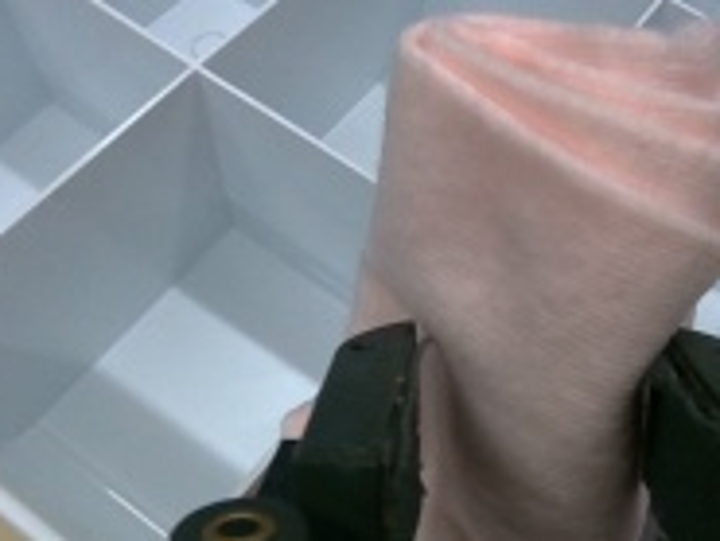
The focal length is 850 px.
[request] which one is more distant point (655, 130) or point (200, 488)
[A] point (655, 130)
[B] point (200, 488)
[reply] B
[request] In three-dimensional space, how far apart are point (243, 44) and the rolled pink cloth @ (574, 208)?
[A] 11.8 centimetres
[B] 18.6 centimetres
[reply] A
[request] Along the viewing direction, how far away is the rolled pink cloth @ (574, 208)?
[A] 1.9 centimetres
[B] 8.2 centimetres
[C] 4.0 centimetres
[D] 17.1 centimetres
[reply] B
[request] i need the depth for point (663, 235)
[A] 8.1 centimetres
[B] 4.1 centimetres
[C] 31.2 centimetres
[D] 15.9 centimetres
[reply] A
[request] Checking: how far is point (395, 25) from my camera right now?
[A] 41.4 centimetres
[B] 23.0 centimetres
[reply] B
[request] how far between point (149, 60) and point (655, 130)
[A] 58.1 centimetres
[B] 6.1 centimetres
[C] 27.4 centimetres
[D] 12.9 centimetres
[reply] D
